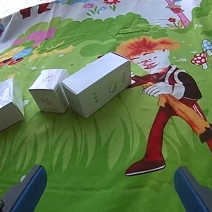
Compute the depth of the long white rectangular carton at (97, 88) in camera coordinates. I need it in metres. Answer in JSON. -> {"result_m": 0.202}
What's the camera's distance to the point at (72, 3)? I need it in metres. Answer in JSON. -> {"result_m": 0.435}
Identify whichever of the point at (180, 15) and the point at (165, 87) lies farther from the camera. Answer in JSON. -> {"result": "point at (180, 15)"}
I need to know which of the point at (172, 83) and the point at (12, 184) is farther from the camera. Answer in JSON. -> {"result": "point at (172, 83)"}
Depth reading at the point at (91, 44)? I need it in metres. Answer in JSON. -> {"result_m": 0.335}
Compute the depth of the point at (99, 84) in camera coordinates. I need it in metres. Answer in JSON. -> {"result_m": 0.202}
